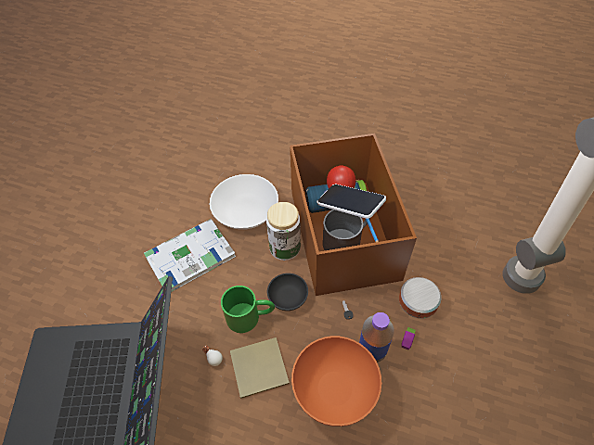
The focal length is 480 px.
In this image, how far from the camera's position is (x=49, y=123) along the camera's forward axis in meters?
1.411

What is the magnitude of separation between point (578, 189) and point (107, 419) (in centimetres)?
94.1

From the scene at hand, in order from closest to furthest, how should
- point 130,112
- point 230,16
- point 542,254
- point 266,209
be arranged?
point 542,254
point 266,209
point 130,112
point 230,16

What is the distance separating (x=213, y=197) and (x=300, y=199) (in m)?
0.241

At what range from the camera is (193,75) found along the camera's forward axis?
1532mm

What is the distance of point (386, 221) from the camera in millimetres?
1119

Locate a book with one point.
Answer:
[189,254]

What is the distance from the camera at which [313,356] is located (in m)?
0.955

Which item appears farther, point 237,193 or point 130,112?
point 130,112

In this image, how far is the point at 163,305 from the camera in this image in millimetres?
853

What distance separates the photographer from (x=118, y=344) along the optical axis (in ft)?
3.260

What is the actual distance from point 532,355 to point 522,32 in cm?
116.0

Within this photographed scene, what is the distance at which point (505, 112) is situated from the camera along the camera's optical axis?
140.4cm

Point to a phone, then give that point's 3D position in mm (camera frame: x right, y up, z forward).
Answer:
(352, 200), at (117, 46, 1027)

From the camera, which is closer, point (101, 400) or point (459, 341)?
point (101, 400)

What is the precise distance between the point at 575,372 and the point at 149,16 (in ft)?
5.542

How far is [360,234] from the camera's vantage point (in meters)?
1.068

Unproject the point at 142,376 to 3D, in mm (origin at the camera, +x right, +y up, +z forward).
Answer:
(-278, -278, 871)

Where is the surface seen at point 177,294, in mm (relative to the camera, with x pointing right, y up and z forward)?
(-265, -160, 1074)
